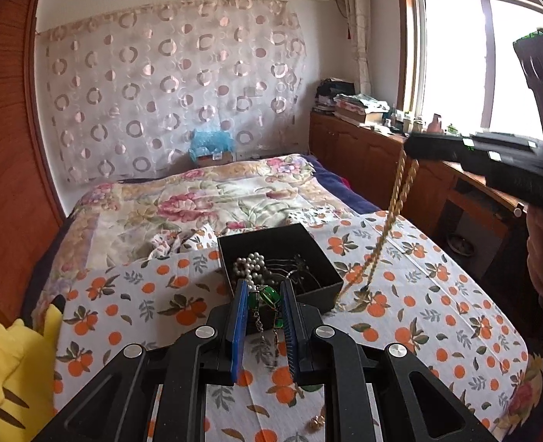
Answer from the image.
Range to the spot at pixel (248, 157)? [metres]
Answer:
2.119 m
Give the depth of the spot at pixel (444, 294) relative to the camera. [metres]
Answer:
0.302 m
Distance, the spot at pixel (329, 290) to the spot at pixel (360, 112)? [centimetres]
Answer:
171.0 cm
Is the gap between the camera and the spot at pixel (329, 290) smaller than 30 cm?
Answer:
yes
